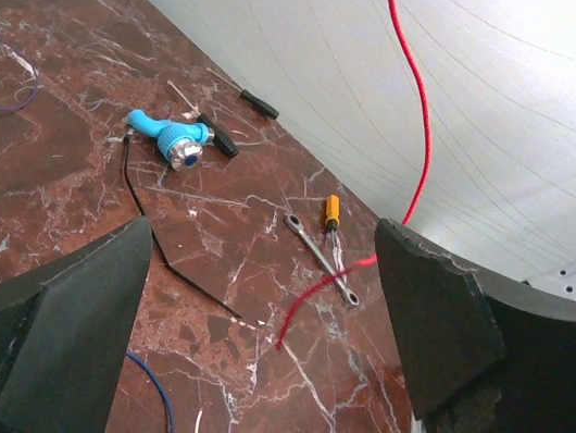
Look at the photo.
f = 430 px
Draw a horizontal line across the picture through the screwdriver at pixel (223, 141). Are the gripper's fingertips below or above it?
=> In the picture, the gripper's fingertips are below the screwdriver at pixel (223, 141).
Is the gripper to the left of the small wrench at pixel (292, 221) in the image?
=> yep
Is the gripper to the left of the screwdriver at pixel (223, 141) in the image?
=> nope
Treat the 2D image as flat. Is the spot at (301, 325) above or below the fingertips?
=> The spot at (301, 325) appears below the fingertips in the 2D image.
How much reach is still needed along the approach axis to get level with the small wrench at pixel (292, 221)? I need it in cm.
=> That'd be 22.1 centimetres.
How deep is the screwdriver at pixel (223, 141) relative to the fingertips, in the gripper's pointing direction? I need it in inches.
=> Around 11.9 inches forward.
